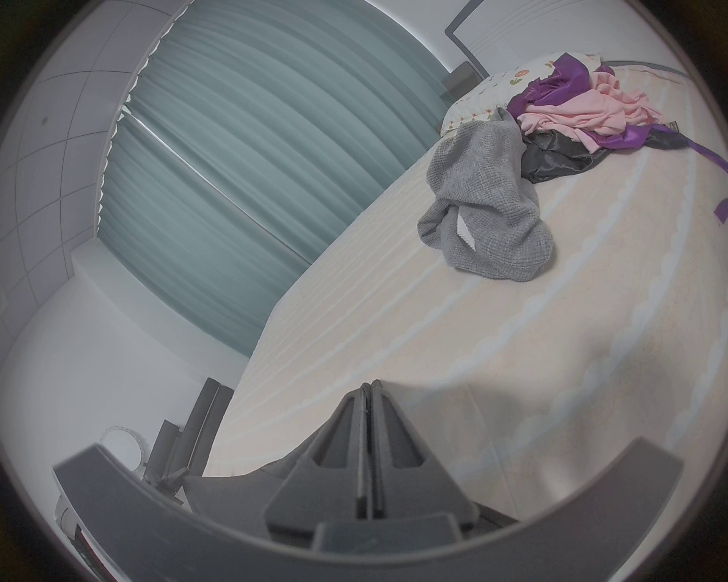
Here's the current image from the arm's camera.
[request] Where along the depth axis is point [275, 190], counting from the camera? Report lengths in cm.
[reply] 122.3
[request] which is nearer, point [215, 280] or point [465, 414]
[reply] point [465, 414]
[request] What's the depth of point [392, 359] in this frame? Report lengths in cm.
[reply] 23.0
